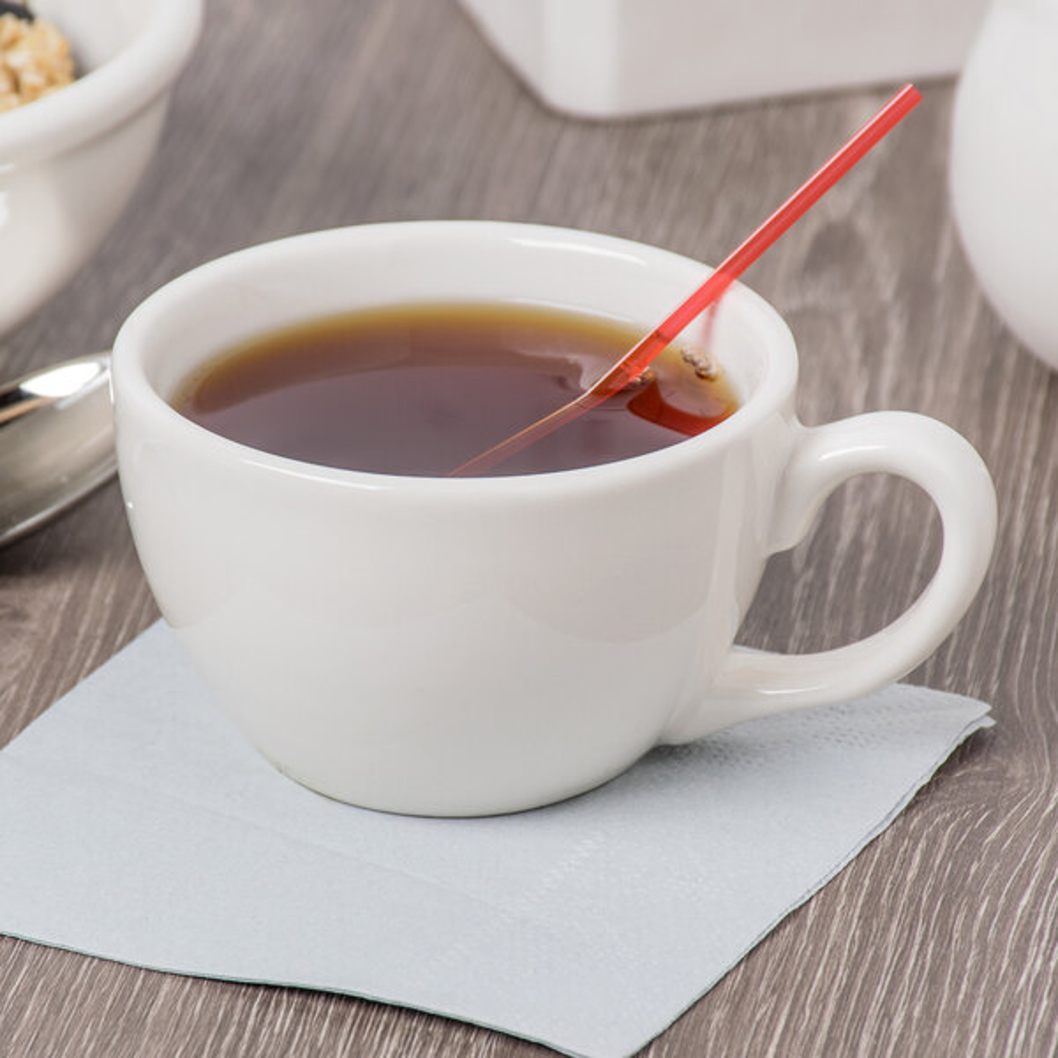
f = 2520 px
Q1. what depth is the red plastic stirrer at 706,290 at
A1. About 36.5 cm.

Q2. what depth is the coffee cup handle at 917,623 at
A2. About 35.3 cm.

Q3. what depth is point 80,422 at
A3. About 43.0 cm.

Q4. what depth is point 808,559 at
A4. About 42.5 cm.

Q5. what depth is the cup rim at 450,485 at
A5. About 31.9 cm.

